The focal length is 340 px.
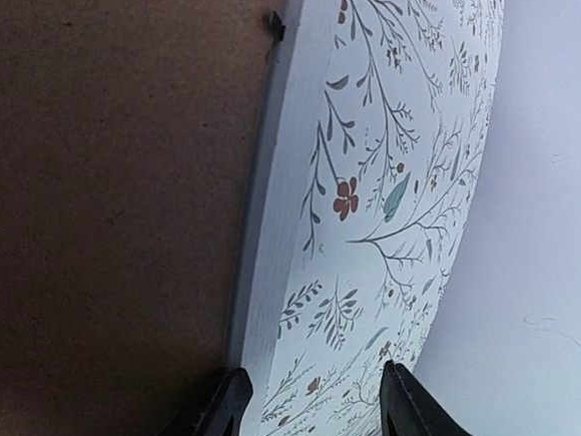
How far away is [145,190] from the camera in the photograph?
0.067 metres

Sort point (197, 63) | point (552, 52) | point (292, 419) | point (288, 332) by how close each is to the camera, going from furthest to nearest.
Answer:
1. point (552, 52)
2. point (292, 419)
3. point (288, 332)
4. point (197, 63)

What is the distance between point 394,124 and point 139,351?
140mm

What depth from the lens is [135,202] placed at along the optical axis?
0.066 meters

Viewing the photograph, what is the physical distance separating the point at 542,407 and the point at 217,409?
45.8cm

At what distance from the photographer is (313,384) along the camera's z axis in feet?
0.552

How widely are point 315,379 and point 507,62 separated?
1.397 feet

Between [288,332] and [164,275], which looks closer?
[164,275]

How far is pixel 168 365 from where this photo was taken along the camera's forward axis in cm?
8.6

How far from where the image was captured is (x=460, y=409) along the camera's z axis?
0.381 meters

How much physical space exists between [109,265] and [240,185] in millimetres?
40

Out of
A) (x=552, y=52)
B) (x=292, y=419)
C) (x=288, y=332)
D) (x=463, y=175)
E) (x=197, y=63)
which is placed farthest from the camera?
(x=552, y=52)

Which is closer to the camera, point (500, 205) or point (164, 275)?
point (164, 275)

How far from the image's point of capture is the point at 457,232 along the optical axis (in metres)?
0.314

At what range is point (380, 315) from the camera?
21.0cm

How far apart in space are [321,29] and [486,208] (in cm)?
36.2

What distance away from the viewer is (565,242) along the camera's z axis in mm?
309

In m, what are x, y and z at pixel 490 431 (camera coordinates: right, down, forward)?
(0.270, 0.297, 0.351)

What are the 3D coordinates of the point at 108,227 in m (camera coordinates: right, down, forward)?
(-0.036, 0.002, 0.062)

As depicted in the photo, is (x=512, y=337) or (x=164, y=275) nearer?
(x=164, y=275)

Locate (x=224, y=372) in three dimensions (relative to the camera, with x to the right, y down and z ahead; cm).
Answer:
(-2.0, 4.6, 9.4)

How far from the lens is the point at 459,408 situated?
382mm

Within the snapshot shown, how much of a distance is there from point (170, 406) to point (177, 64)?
0.094 metres
